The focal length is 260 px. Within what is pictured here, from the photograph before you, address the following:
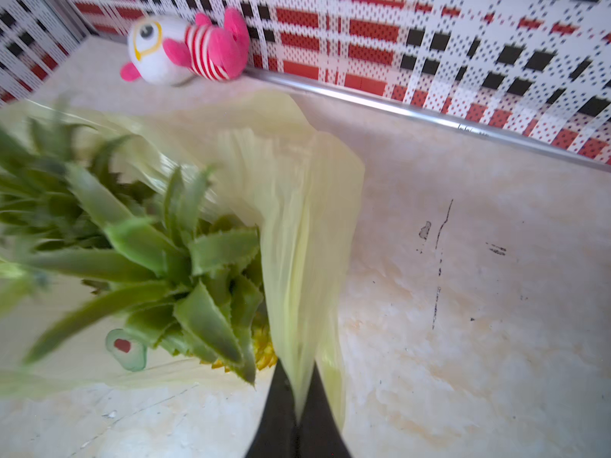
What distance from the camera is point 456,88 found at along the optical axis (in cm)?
37.3

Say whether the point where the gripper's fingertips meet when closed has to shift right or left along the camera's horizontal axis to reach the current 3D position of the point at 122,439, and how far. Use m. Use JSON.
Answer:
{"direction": "left", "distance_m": 0.183}

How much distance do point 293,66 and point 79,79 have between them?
41.5 cm

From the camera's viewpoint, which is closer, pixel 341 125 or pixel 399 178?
pixel 399 178

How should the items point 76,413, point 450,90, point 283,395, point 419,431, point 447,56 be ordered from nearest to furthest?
point 283,395, point 419,431, point 76,413, point 447,56, point 450,90

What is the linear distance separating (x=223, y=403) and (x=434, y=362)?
0.215 metres

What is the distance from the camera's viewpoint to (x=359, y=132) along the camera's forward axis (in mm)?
373

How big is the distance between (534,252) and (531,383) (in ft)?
0.411

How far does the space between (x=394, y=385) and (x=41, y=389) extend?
15.12 inches

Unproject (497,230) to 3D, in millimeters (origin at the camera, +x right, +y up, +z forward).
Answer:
(220, -1, 307)

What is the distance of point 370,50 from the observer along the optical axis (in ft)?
1.239

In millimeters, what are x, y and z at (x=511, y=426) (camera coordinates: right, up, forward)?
(183, -165, 241)

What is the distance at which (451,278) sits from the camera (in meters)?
0.290

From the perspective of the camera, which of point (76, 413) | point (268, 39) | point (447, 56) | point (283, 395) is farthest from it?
point (268, 39)

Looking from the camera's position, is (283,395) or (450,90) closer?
(283,395)

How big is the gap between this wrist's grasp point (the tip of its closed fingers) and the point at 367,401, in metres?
0.201

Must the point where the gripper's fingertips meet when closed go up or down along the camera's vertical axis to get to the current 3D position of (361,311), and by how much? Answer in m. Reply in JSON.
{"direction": "down", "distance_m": 0.034}

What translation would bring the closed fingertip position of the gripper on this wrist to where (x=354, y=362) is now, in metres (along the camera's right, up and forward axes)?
(0.053, -0.078, 0.171)

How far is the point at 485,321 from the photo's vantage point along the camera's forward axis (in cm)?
27.3

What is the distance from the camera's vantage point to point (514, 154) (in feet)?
1.120

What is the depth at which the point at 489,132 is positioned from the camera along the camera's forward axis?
365 millimetres

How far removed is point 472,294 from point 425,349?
2.98 inches

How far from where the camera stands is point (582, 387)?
0.248m

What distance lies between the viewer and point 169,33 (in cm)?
36.5

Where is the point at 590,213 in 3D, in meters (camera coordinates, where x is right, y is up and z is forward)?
(0.323, 0.017, 0.307)

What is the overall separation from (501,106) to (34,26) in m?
0.861

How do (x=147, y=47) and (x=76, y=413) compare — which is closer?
(x=76, y=413)
